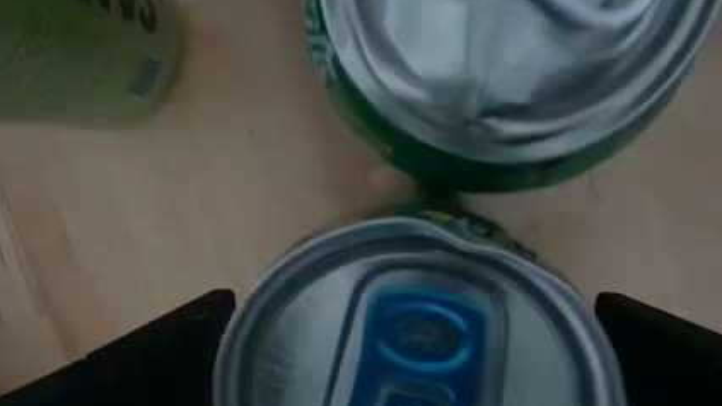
L/R offset to the blue Red Bull can at (410, 398) from the tips (cm)?
=> 0.5 centimeters left.
